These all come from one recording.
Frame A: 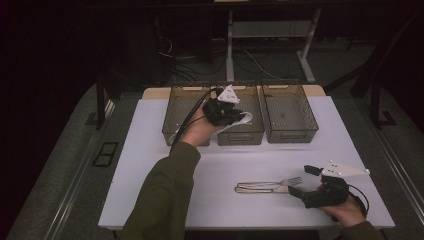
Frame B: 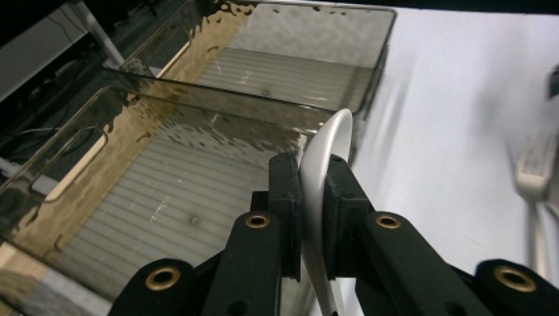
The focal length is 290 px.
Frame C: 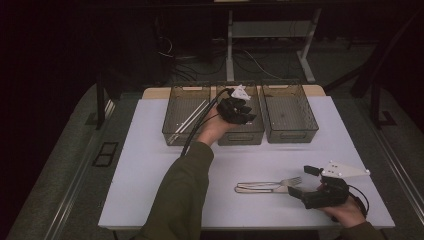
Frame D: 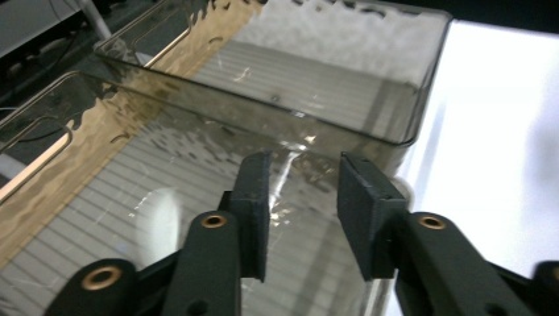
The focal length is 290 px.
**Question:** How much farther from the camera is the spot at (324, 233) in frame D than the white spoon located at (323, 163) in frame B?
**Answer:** 11.5 centimeters

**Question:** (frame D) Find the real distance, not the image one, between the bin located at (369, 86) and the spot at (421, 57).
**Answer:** 5.3 centimeters

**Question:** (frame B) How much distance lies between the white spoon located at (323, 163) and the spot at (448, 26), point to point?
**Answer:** 38.3 centimeters

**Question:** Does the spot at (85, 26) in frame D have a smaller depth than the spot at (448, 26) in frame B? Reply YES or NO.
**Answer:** NO

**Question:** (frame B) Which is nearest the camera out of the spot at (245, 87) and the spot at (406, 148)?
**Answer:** The spot at (406, 148)

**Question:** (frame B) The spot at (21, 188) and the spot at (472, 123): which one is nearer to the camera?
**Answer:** The spot at (21, 188)

